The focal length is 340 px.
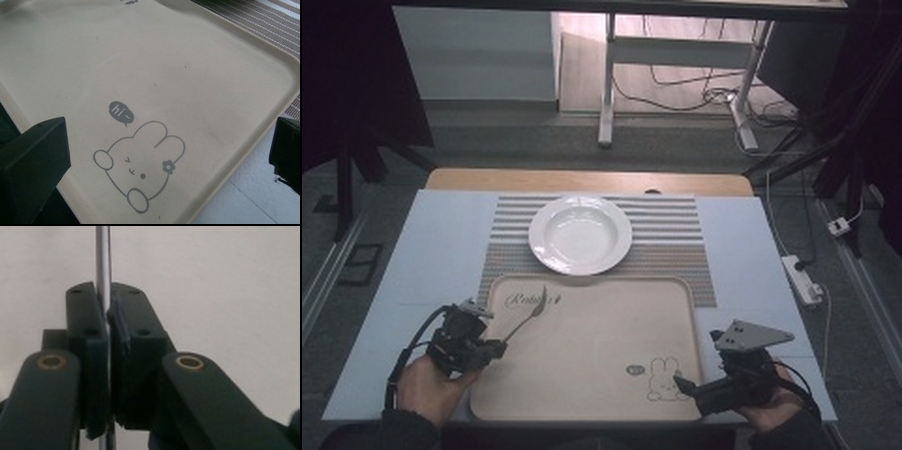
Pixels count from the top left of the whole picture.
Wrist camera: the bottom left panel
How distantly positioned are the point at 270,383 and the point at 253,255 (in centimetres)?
6.2

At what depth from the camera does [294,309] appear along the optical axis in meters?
0.183

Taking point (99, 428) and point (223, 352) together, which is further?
point (223, 352)

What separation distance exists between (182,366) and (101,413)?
25 millimetres

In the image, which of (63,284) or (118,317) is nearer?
(118,317)

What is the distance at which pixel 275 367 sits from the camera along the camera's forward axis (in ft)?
0.569

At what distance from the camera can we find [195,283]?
0.165m

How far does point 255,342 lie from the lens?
0.172 meters

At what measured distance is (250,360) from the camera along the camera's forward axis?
0.555ft

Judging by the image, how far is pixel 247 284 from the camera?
6.90 inches

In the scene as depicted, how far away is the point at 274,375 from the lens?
173 mm

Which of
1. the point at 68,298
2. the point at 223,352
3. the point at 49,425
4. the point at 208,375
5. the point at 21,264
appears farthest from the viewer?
the point at 223,352

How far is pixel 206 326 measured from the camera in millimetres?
164

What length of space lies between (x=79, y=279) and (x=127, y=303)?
52mm

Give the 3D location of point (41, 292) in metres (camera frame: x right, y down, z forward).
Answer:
(-0.045, -0.019, 0.138)

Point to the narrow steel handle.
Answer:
(104, 251)

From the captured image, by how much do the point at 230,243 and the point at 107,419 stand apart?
118 mm

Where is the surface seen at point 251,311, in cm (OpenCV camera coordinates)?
(4.7, -1.2, 17.4)
